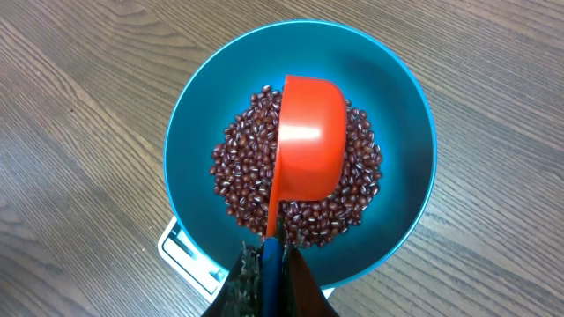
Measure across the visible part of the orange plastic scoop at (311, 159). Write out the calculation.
Real span ≈ 2.9 cm
Edge pixels: (277, 155), (342, 163)
Apparent span = √((342 − 277)² + (163 − 155)²) = 65 px
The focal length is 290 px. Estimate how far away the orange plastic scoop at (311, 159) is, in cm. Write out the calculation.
Distance = focal length × real span / apparent span = 290 × 2.9 / 65 = 12.9 cm
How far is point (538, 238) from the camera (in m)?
0.23
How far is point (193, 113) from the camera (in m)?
0.21
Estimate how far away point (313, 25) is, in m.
0.18
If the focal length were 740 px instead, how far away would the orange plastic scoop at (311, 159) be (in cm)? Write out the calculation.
Distance = focal length × real span / apparent span = 740 × 2.9 / 65 = 33.0 cm
